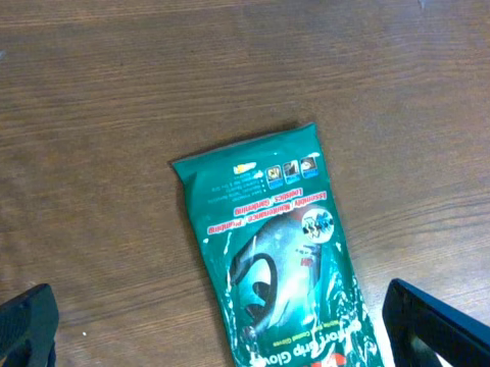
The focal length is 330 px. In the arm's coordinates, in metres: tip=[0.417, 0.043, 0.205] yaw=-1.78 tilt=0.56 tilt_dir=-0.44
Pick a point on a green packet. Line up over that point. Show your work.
Green packet: at (256, 182)
Spot straight below the gripper: (187, 241)
Error right in the image: about 0.060 m
Error up in the image: about 0.054 m
Image right, in the arm's axes = (cos(yaw), sin(yaw)) = (cos(-1.78), sin(-1.78)) = (-0.208, -0.978)
Image up, in the arm's axes = (-sin(yaw), cos(yaw)) = (0.978, -0.208)
Move = error right * image right + error up * image up = 0.060 * (-0.208, -0.978) + 0.054 * (0.978, -0.208) = (0.040, -0.070) m
New position = tip + move = (0.417, 0.043) + (0.040, -0.070) = (0.457, -0.027) m
Distance to move = sqrt(0.040^2 + (-0.070)^2) = 0.081 m
Lined up to begin with (within 0.02 m)? 0.081 >= 0.02, so no
